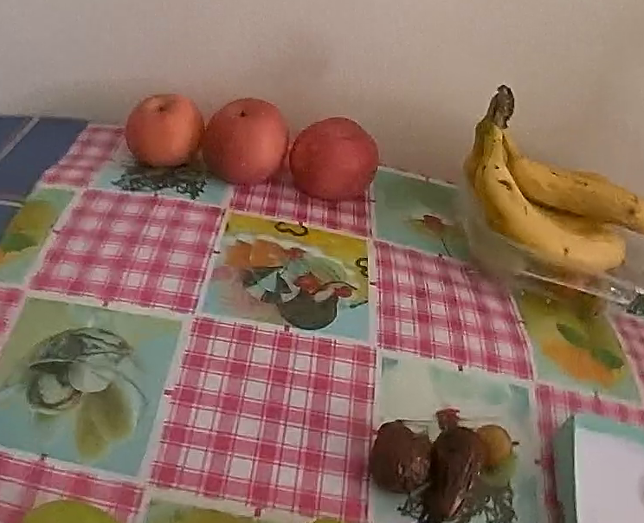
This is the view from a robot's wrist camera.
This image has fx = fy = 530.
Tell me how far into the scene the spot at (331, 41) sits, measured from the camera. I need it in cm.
The distance between the lens and the spot at (331, 41) is 49.0 cm.

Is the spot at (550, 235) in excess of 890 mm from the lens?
no

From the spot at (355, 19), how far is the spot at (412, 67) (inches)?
A string stretched from the spot at (355, 19) to the spot at (412, 67) would measure 2.8 in.

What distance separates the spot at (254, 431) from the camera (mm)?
From the lens, the spot at (254, 431) is about 294 mm away.

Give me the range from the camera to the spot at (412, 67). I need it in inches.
The estimated depth of the spot at (412, 67) from the camera is 19.6 in.

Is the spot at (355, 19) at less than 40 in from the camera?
yes

